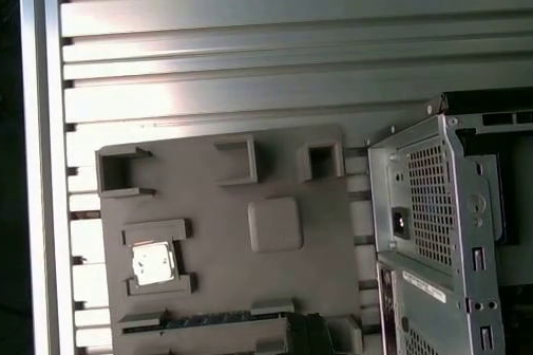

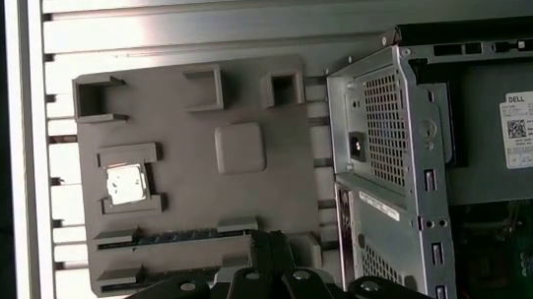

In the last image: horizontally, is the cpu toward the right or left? left
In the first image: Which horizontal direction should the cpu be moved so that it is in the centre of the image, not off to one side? right
